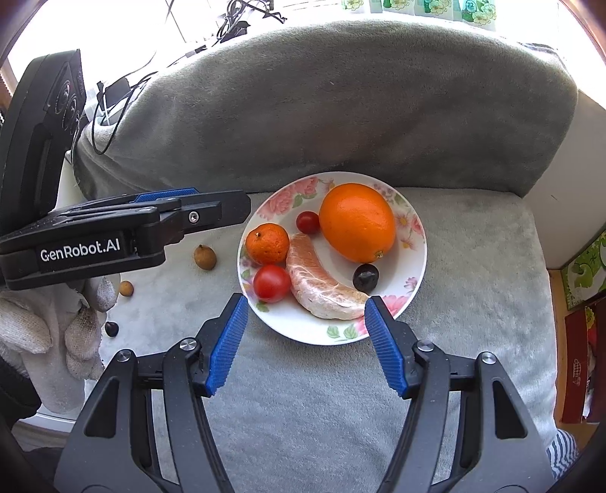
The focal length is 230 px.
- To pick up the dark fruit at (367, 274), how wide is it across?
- 22 mm
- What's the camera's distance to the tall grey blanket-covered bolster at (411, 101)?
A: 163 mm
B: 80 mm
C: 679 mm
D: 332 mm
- A
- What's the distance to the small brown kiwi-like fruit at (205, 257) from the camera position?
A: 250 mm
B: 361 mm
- A
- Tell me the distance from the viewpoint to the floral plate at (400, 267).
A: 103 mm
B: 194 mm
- B
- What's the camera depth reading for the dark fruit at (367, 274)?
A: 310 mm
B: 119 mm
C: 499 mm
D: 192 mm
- D
